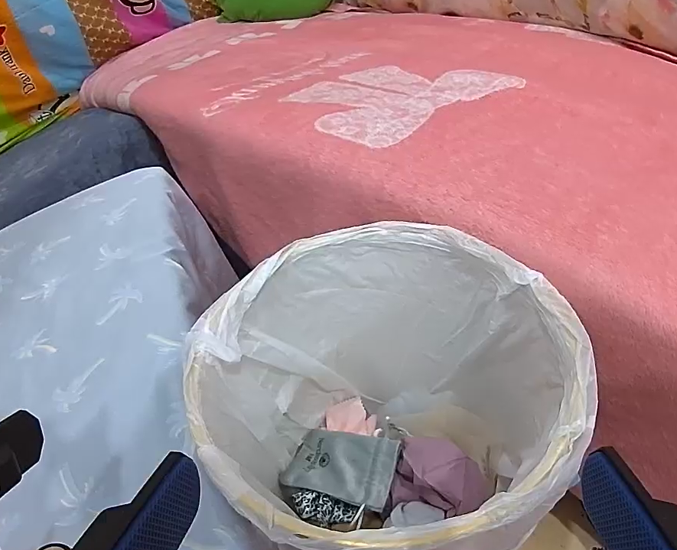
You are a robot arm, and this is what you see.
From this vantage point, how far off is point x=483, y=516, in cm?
roughly 18.7 centimeters
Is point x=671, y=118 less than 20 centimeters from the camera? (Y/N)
N
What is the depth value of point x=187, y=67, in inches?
roughly 32.8 inches
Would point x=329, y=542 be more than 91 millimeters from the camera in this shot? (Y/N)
Y
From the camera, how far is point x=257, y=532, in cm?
roughly 22.4 centimeters
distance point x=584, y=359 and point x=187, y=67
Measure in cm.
roughly 86.6 centimeters
